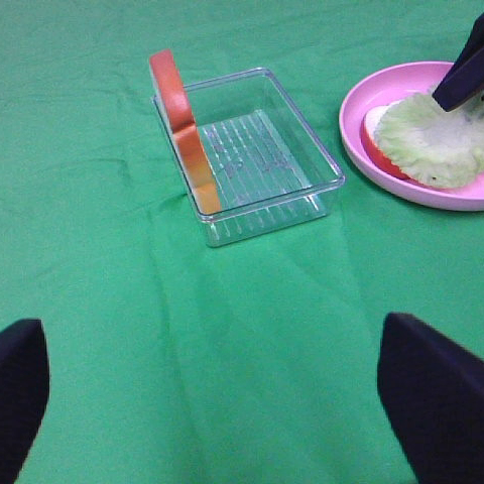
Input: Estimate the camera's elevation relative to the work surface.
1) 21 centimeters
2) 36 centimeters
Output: 2)
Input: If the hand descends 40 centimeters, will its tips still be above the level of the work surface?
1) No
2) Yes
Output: 1)
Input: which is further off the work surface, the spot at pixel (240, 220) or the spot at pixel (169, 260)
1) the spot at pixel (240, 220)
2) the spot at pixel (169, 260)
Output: 1)
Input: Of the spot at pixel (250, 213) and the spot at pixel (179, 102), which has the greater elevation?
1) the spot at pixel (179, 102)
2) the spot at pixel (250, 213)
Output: 1)
